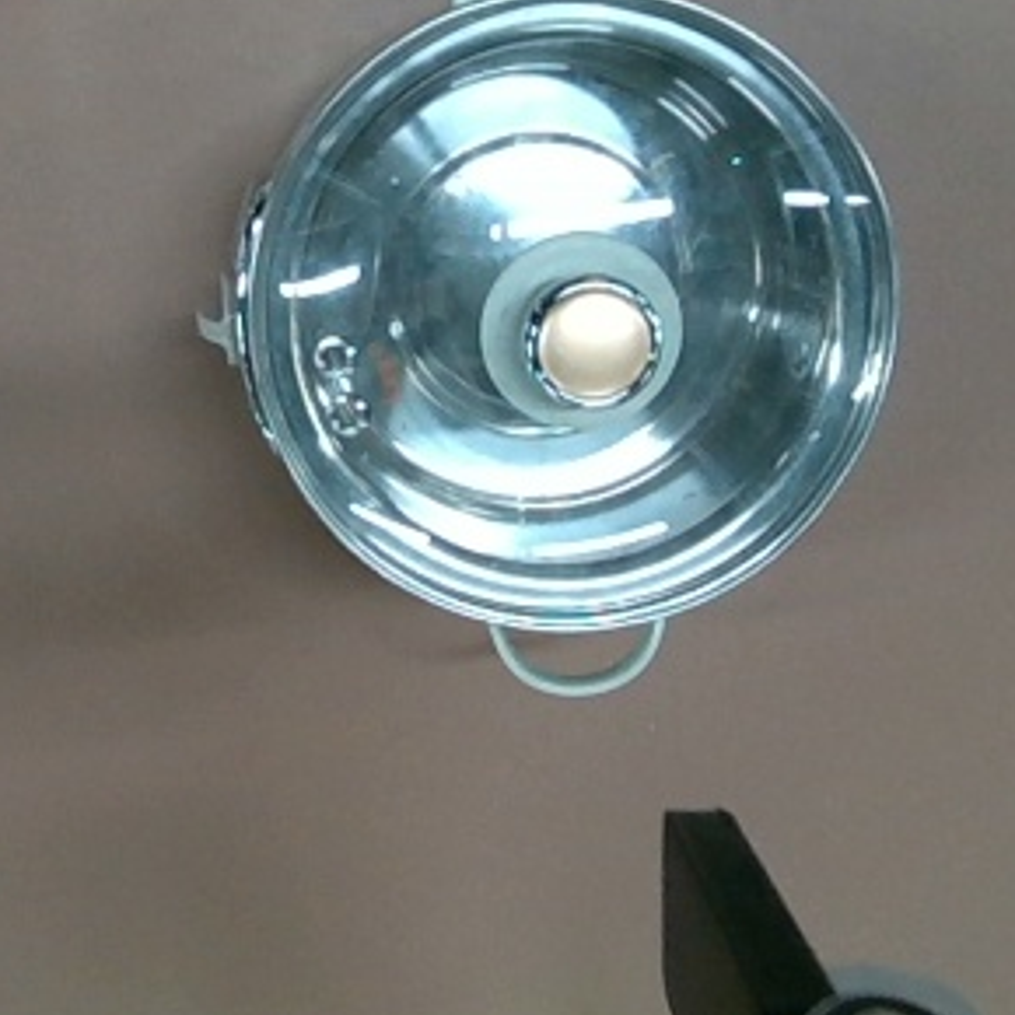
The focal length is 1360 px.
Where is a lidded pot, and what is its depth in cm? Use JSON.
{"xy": [565, 344], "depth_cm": 45.2}
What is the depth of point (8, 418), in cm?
64.2
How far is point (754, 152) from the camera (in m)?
0.52
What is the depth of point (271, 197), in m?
0.51
